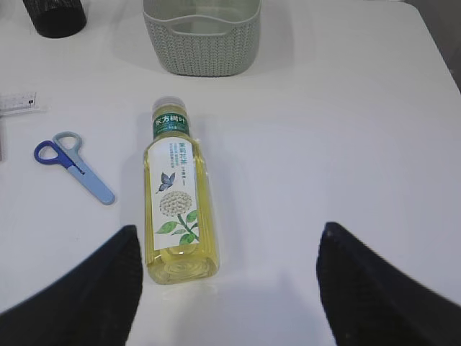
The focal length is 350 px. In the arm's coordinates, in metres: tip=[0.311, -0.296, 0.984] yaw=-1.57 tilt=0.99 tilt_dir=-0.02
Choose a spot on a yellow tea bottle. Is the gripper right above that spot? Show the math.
Yellow tea bottle: pixel (178, 194)
Going straight down, the gripper lands at: (216, 325)
Gap right in the image: about -0.036 m
Gap up in the image: about 0.099 m
Image right, in the arm's axes = (cos(yaw), sin(yaw)) = (cos(-1.57), sin(-1.57)) = (0.001, -1.000)
Image up, in the arm's axes = (-sin(yaw), cos(yaw)) = (1.000, 0.001)
Move = gap right * image right + gap up * image up = -0.036 * (0.001, -1.000) + 0.099 * (1.000, 0.001) = (0.099, 0.036) m
Target = tip + move = (0.311, -0.296) + (0.099, 0.036) = (0.410, -0.260) m
Distance to move = sqrt(0.099^2 + 0.036^2) = 0.105 m
Lined up (within 0.02 m)? 0.105 >= 0.02, so no
